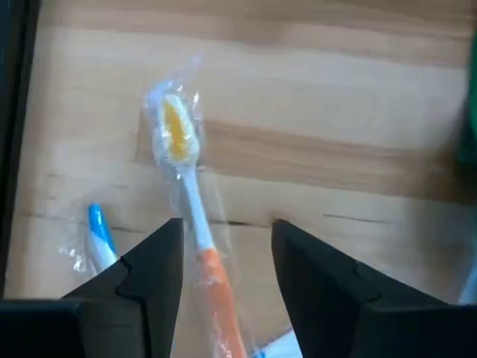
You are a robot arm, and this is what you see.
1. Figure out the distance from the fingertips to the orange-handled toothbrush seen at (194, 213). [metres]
My estimate: 0.030 m.
